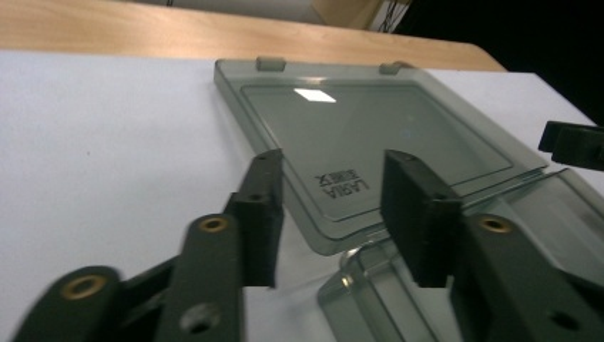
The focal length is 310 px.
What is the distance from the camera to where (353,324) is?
0.110 m

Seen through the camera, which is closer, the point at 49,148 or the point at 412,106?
the point at 49,148

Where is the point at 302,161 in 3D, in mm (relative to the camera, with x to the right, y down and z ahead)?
(0, -5, 172)

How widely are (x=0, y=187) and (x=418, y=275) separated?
0.150m

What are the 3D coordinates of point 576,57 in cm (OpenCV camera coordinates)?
(72.7, -30.1, 81.3)

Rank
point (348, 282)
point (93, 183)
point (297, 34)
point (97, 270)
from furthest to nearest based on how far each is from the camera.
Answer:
point (297, 34) → point (93, 183) → point (348, 282) → point (97, 270)

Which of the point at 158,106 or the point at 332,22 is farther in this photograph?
the point at 332,22

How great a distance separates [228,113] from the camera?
18.4cm

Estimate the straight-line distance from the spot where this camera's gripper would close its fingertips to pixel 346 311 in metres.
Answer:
0.050

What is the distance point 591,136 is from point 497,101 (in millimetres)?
173

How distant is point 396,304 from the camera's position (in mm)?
142

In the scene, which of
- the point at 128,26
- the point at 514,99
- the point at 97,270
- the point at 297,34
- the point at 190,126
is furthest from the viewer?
the point at 514,99

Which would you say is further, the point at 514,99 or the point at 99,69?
the point at 514,99

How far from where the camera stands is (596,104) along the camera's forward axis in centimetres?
77.6

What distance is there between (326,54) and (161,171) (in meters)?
0.231

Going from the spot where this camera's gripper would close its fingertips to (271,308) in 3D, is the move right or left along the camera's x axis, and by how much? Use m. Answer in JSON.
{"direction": "left", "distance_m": 0.022}

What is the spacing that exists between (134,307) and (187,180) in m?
0.091

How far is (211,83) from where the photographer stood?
0.195 metres

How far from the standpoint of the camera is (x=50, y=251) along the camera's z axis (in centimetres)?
10.9

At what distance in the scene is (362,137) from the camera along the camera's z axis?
0.682 feet

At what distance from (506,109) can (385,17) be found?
157.9cm

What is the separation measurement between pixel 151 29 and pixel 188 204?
177mm

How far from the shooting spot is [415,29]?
1300 millimetres

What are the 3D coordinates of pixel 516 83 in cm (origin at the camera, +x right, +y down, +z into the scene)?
(28.2, -11.5, 40.3)

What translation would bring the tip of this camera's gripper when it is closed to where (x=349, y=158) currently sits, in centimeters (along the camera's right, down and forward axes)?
(1.9, -0.9, 7.6)

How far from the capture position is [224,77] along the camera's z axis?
0.190 meters

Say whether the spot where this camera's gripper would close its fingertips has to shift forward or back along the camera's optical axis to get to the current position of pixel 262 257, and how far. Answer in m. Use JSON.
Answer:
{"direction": "back", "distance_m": 0.034}
